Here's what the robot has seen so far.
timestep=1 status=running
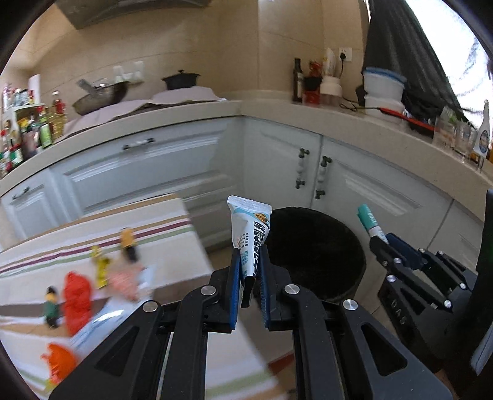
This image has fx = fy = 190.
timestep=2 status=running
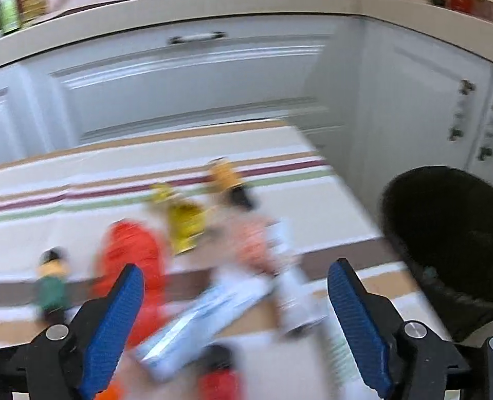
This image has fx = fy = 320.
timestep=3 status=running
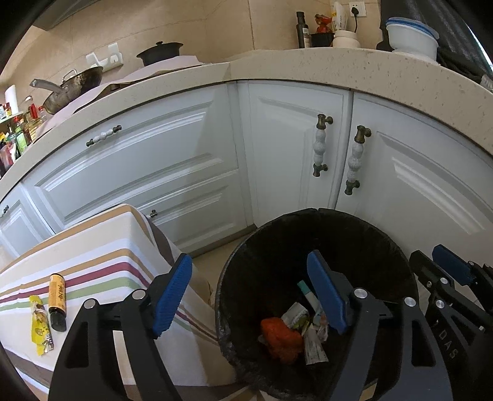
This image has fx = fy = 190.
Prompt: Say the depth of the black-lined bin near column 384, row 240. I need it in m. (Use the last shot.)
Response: 0.232 m.

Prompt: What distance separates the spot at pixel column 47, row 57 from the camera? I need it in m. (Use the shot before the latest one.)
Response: 0.520 m.

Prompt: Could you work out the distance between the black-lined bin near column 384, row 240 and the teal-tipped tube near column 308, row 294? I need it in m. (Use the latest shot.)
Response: 0.182 m.

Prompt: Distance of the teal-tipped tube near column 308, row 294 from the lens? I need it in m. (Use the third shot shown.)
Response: 0.334 m.

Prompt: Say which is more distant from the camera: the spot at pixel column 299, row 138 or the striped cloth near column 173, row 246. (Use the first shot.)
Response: The spot at pixel column 299, row 138.

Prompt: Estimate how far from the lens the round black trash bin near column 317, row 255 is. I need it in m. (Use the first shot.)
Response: 0.475 m.

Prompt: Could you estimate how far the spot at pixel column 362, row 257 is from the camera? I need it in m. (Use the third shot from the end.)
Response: 0.328 m.

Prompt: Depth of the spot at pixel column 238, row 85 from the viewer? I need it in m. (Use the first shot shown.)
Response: 0.858 m.

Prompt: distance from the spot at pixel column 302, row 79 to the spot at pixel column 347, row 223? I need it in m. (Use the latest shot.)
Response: 0.251 m.

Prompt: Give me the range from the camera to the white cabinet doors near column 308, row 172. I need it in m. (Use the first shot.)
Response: 0.496 m.

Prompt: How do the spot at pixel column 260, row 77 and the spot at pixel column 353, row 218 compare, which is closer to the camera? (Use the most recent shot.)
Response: The spot at pixel column 353, row 218.

